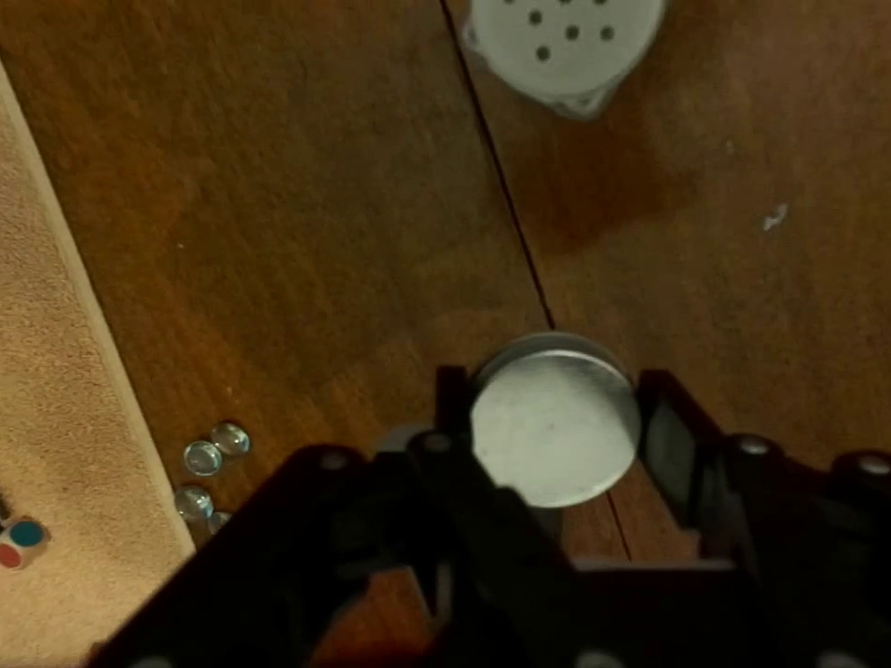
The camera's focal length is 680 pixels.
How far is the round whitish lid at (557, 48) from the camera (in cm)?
14.3
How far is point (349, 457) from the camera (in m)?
0.120
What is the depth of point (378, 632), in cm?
36.8
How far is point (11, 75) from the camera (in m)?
0.283
